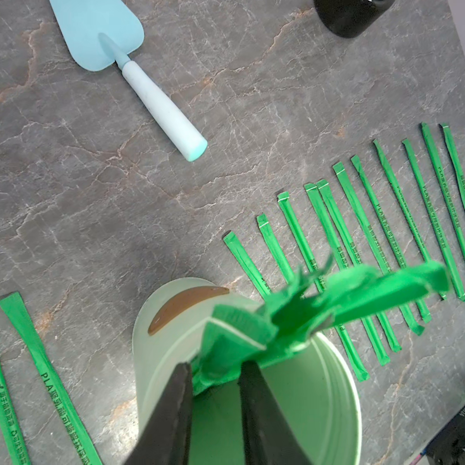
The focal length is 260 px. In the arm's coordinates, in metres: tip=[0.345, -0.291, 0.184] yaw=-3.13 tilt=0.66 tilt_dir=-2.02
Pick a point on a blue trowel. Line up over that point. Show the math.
Blue trowel: at (118, 48)
Spot straight below the gripper: (211, 377)
Error right in the image ≈ -0.041 m
Error up in the image ≈ 0.228 m
Image right, in the arm's axes = (cos(yaw), sin(yaw)) = (cos(-3.13), sin(-3.13)) = (-1.000, -0.012)
Image up, in the arm's axes = (-sin(yaw), cos(yaw)) = (0.012, -1.000)
Move = error right × image right + error up × image up = -0.041 × (-1.000, -0.012) + 0.228 × (0.012, -1.000) = (0.044, -0.228) m
New position = tip + move = (0.345, -0.291) + (0.044, -0.228) = (0.389, -0.519) m
Length of the move = √(0.044² + (-0.228)²) = 0.232 m
Lined up to begin with (within 0.02 m)? 0.232 ≥ 0.02, so no
